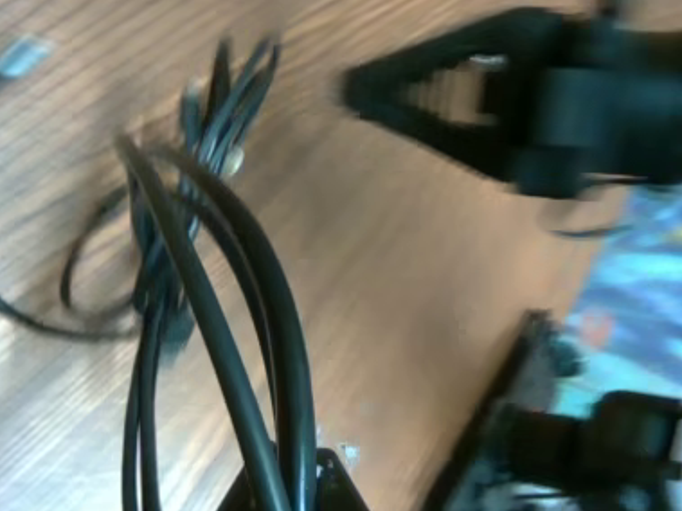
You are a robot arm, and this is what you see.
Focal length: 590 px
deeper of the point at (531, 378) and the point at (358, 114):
The point at (531, 378)
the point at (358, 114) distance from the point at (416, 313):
26.2 cm
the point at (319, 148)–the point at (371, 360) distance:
16.5 cm
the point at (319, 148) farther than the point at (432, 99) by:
17.8 cm
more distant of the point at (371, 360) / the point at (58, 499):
The point at (371, 360)
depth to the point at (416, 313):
49.2 cm
